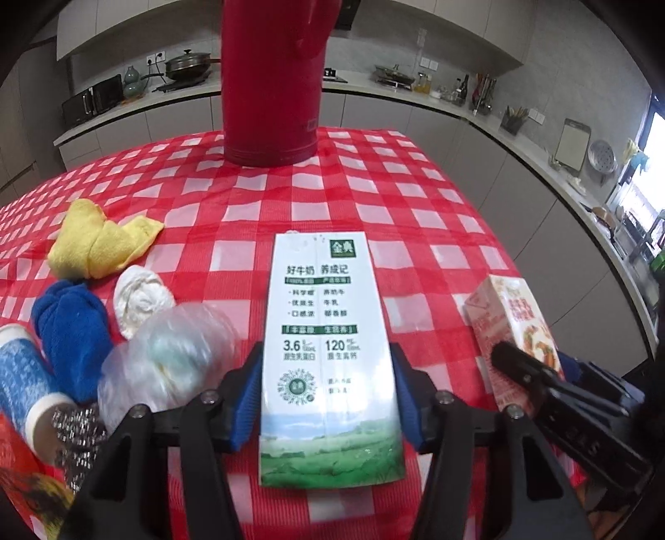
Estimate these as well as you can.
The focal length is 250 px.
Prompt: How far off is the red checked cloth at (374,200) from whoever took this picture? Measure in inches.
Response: About 10.1 inches

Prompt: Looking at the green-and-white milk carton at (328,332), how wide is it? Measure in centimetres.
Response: About 5.6 centimetres

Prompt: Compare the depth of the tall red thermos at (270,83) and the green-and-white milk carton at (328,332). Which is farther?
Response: The tall red thermos

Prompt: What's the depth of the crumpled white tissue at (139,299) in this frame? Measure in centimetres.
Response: About 12.8 centimetres

